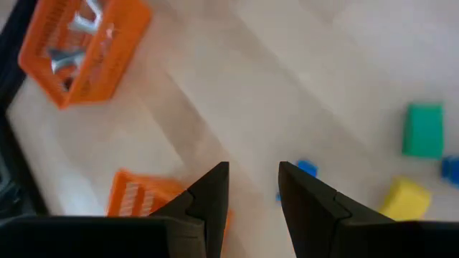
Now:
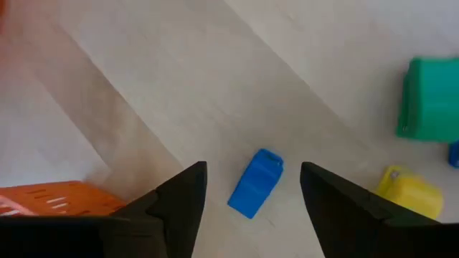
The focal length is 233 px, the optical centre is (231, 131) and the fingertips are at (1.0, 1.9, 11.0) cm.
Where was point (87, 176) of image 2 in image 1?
[169, 174]
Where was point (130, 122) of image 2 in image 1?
[206, 137]
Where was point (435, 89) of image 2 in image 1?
[423, 123]
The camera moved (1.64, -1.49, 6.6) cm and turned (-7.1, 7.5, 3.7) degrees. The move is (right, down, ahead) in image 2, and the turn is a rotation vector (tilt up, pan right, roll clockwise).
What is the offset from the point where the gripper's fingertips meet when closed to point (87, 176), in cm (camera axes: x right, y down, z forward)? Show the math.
Same point in image 1: (169, 174)
Lens distortion: small
With the camera's turn undone = (169, 174) rotated by (7.1, -7.5, -3.7) degrees = (138, 151)
Parallax in x = 138 - 87 = 51 px
Pixels from centre = 138 - 231 = -93 px
Depth = (focal length × move right - pixels from centre × move ahead) / parallax = (233 × 1.64 - (-93) × 6.6) / 51 = (382.12 - (-613.8)) / 51 = 995.92 / 51 = 19.5 cm
Right of the camera ≈ -12.2 cm
Down from the camera ≈ 3.8 cm
From the fingertips = (right, down, depth) - fingertips = (-12.2, 3.8, 19.5) - (1.0, 1.9, 11.0) = (-13.2, 1.9, 8.5) cm
Would the fingertips close on that exact spot? no
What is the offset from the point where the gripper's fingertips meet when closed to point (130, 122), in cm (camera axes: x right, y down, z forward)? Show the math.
Same point in image 1: (206, 137)
Lens distortion: small
With the camera's turn undone = (206, 137) rotated by (7.1, -7.5, -3.7) degrees = (174, 110)
Parallax in x = 174 - 130 = 44 px
Pixels from centre = 174 - 231 = -57 px
Depth = (focal length × move right - pixels from centre × move ahead) / parallax = (233 × 1.64 - (-57) × 6.6) / 44 = (382.12 - (-376.2)) / 44 = 758.32 / 44 = 17.2 cm
Right of the camera = (x - centre x) × depth / focal length = (130 - 231) × 17.2 / 233 = -7.5 cm
Down from the camera = (y - centre y) × depth / focal length = (122 - 131) × 17.2 / 233 = -0.7 cm
From the fingertips = (right, down, depth) - fingertips = (-7.5, -0.7, 17.2) - (1.0, 1.9, 11.0) = (-8.5, -2.6, 6.2) cm
Would the fingertips close on that exact spot? no
